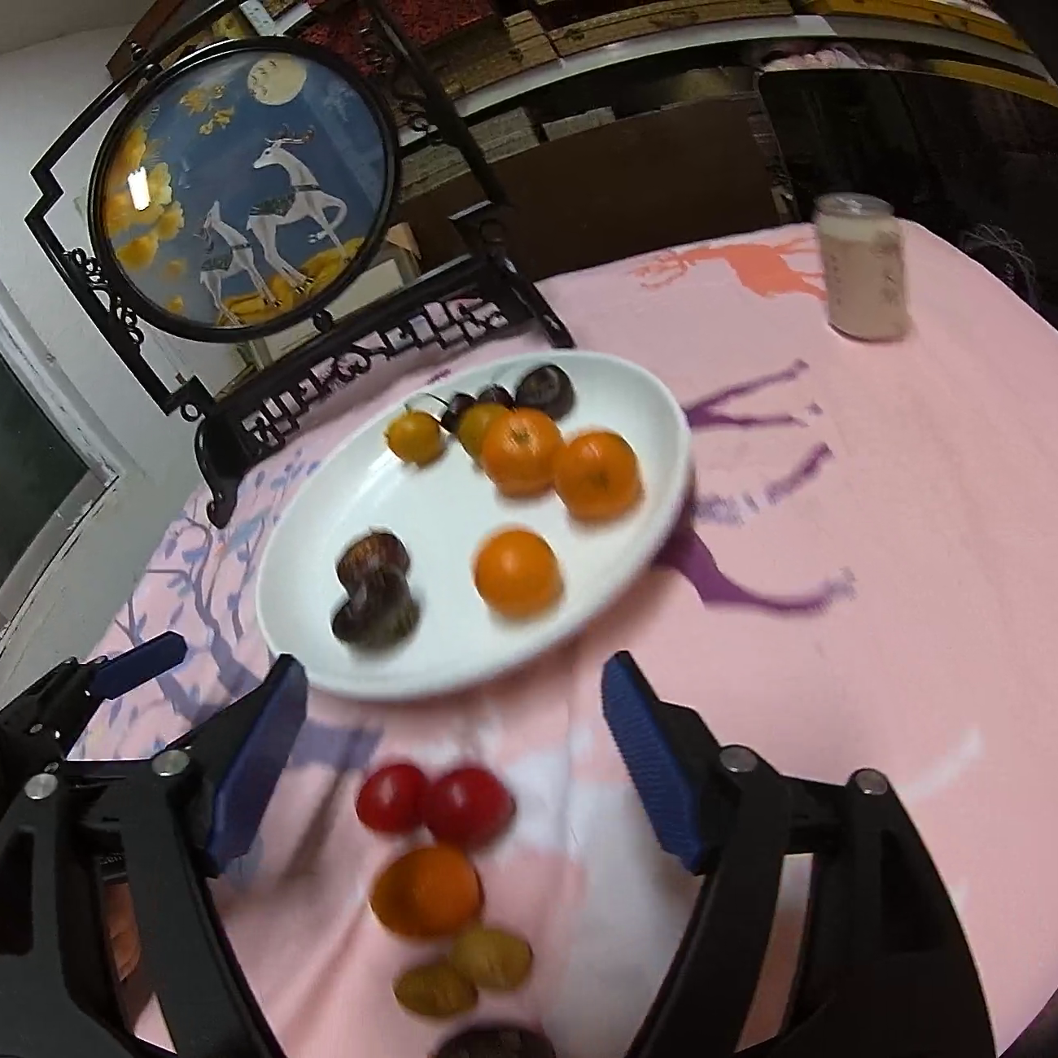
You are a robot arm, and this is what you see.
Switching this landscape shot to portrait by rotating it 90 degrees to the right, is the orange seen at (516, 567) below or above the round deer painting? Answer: below
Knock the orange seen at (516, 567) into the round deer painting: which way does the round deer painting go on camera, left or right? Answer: left
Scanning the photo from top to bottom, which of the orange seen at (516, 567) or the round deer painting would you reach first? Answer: the round deer painting
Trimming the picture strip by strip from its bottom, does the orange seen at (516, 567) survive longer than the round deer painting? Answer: no
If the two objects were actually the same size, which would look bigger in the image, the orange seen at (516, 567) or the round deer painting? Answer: the orange
